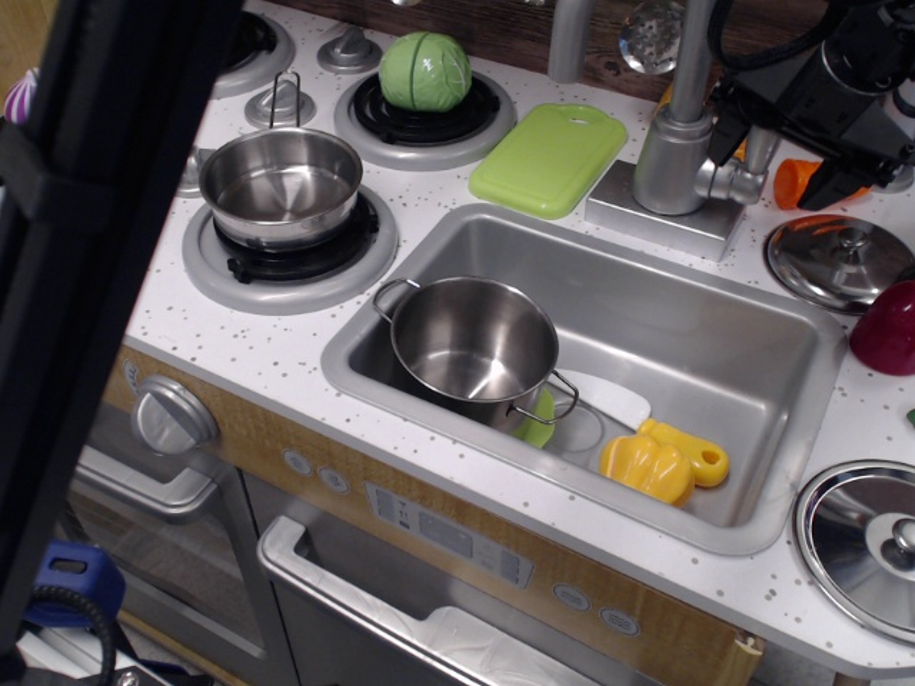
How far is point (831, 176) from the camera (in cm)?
46.0
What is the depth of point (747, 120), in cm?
44.7
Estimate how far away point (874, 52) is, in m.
0.37
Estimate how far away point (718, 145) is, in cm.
47.4
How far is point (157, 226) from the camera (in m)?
0.15
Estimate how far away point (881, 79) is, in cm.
38.0
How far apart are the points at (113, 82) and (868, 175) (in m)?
0.40
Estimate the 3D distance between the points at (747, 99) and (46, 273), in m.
0.39
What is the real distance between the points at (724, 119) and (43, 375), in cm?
38.5
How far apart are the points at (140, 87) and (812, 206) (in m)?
0.42
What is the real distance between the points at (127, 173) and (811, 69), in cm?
37.9
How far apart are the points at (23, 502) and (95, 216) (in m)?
0.06
